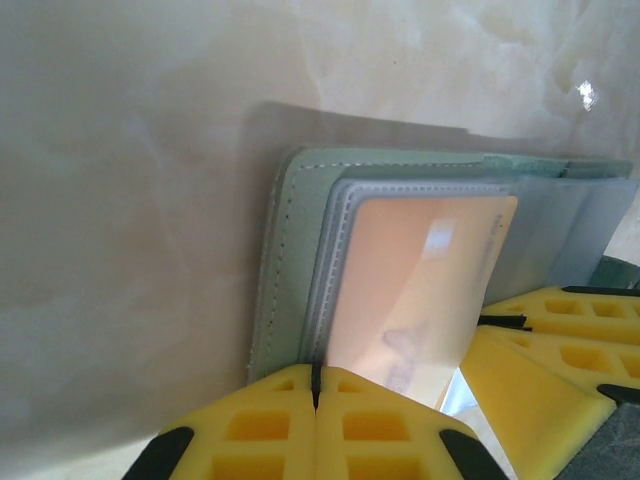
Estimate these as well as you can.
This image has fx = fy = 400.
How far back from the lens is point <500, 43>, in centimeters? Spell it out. Nine centimetres.
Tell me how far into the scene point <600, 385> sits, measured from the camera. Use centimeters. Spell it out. Nine centimetres.
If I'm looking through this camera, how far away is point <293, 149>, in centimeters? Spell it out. Seven centimetres.
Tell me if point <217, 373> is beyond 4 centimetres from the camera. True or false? True.
